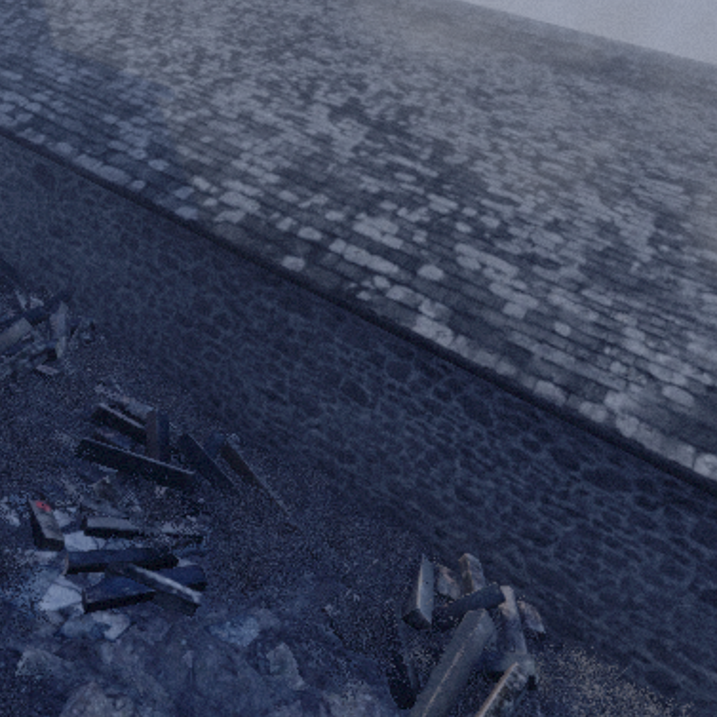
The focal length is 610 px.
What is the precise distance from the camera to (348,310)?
8.29 meters

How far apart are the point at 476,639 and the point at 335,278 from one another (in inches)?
183

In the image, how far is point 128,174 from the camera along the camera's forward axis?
968 centimetres

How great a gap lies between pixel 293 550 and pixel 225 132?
726 centimetres

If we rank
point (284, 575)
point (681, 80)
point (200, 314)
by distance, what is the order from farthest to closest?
point (681, 80) > point (200, 314) > point (284, 575)

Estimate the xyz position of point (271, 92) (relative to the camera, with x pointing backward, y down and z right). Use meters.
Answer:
(-11.26, -5.18, -1.72)

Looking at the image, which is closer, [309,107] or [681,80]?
[309,107]

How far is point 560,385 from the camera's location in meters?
7.60

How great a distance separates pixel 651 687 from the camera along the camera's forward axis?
25.0 ft

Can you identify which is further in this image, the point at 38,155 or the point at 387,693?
the point at 38,155

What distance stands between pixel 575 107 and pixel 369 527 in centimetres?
871

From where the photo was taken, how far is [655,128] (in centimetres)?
1126

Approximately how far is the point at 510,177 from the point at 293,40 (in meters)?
6.07

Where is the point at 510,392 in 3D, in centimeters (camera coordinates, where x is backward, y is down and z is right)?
(-765, 37, 180)

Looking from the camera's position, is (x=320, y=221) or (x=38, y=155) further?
(x=38, y=155)

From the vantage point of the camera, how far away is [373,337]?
330 inches

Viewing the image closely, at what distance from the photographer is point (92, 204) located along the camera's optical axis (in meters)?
9.97

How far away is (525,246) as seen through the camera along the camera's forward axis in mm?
9070

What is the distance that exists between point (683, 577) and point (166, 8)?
47.8 ft

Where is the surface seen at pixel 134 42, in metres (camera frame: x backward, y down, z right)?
(-12.25, -6.86, -4.88)

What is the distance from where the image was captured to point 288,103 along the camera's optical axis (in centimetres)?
1105

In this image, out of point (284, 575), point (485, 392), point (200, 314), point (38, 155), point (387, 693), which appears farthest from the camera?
point (38, 155)

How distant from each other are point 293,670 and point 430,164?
304 inches
